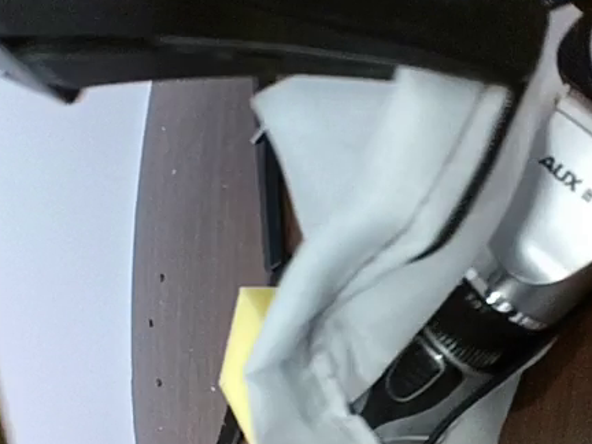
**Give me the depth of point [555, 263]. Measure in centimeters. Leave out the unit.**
9.9

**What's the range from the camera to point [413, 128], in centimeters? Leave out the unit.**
6.3

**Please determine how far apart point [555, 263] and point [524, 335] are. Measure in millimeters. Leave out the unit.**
23

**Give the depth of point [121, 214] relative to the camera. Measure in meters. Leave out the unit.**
0.618

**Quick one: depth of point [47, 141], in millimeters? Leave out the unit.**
567

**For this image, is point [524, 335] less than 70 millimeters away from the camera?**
no

